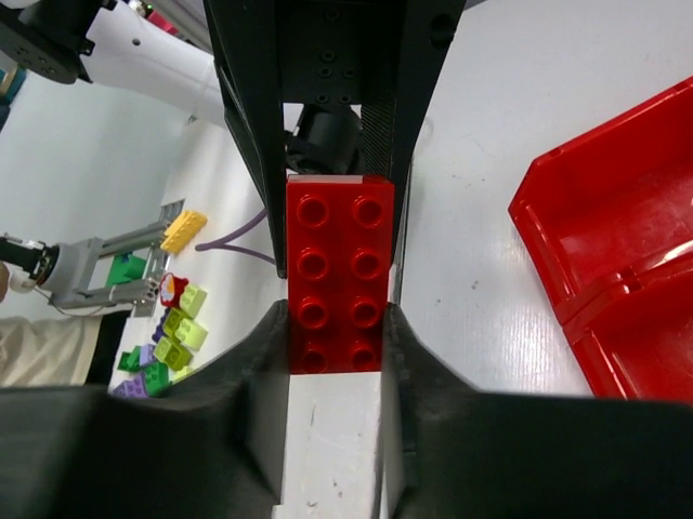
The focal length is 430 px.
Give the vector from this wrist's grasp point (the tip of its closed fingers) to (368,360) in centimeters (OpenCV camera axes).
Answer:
(0.8, 0.4, -5.8)

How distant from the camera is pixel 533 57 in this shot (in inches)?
18.65

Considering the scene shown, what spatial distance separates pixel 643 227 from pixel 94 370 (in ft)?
3.363

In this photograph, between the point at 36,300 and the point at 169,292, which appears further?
the point at 36,300

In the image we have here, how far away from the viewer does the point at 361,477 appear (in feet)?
1.342

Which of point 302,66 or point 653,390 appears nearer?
point 302,66

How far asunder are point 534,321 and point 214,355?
0.453 m

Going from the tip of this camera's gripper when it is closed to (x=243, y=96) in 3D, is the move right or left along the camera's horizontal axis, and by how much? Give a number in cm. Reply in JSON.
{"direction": "left", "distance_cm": 2.8}

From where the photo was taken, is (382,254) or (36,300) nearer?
(382,254)

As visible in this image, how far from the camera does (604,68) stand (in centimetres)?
41.8

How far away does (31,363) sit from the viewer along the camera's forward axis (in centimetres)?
87.4

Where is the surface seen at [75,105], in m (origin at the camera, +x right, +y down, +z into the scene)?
(-1.356, -0.737, 2.038)

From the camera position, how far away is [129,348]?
30.21 inches

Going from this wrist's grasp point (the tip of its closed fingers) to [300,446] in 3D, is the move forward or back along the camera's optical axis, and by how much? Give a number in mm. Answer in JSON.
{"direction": "back", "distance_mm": 57}

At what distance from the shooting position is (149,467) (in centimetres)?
3.6

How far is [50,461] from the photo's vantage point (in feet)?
0.100

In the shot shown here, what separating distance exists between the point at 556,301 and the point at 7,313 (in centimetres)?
126.8

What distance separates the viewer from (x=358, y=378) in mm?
454

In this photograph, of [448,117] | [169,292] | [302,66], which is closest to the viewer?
[302,66]

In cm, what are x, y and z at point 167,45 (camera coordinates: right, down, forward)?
(-16.9, -19.1, 37.9)

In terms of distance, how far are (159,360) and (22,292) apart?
1.704ft

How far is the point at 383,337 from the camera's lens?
0.118 metres

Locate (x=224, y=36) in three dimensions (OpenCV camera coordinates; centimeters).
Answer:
(-3.6, -6.1, 11.7)

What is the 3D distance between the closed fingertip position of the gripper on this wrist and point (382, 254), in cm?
3.1

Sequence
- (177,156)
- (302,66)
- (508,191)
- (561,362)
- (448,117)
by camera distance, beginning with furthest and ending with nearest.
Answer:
(177,156) > (448,117) > (508,191) > (561,362) > (302,66)

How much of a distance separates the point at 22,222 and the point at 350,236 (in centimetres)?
219.4

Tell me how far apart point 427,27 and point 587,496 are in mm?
128
